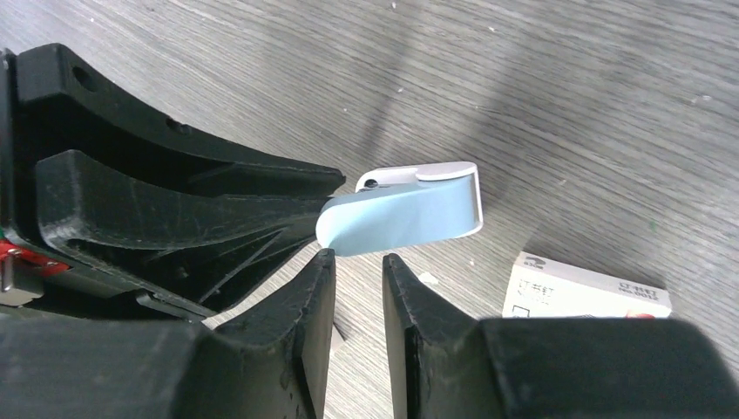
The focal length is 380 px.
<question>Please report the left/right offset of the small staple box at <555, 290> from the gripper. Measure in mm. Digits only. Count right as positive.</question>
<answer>78</answer>
